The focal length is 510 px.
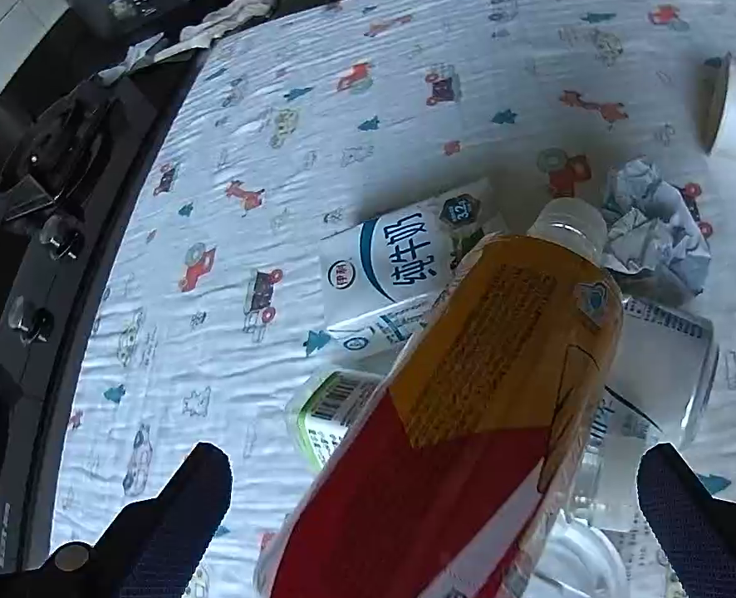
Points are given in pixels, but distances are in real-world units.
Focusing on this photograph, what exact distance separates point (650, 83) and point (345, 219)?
251 millimetres

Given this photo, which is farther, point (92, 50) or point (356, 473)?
point (92, 50)

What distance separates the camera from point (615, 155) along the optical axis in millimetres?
301

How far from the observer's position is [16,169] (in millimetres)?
646

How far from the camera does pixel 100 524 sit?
333mm

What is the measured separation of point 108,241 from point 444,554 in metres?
0.512

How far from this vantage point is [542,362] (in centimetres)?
13.5

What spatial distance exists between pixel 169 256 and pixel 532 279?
35.6 cm

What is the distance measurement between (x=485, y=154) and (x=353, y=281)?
0.141 meters

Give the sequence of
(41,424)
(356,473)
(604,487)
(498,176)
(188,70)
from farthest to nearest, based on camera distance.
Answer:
(188,70) > (41,424) > (498,176) > (604,487) > (356,473)

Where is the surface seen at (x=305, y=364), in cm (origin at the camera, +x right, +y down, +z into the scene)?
(-4.0, 4.1, 32.2)

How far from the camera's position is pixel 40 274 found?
0.554 meters

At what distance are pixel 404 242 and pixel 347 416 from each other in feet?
0.339

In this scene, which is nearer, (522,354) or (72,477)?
(522,354)

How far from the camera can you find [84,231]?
0.545m

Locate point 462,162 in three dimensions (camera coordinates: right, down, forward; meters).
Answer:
(0.064, -0.096, 0.345)

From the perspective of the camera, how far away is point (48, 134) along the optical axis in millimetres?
642

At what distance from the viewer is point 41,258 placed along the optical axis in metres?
0.571

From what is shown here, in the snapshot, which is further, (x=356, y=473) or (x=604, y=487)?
(x=604, y=487)

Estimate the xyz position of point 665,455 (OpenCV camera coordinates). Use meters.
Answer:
(0.063, 0.034, 0.094)

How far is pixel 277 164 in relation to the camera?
420mm

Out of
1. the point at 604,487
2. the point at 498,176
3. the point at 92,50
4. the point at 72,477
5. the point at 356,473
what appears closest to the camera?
the point at 356,473

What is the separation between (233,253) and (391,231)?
15.8 cm
